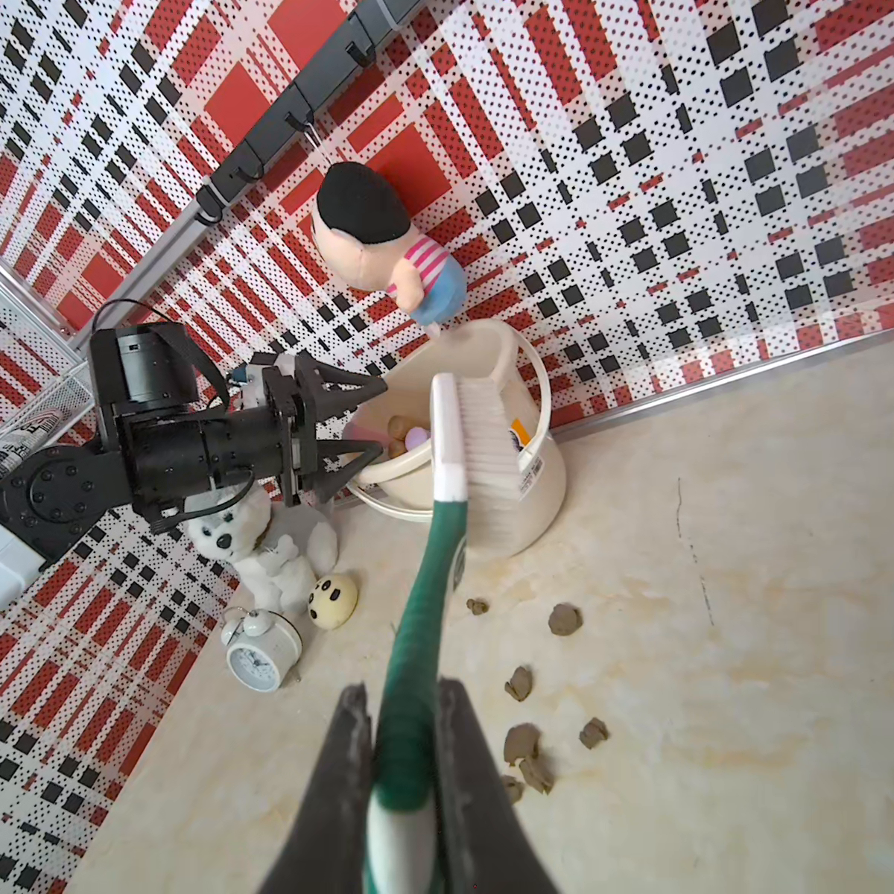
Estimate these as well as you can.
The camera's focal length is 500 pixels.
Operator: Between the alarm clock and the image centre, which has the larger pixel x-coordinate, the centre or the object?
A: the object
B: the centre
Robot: B
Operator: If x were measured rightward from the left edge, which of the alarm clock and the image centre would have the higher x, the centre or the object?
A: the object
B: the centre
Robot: B
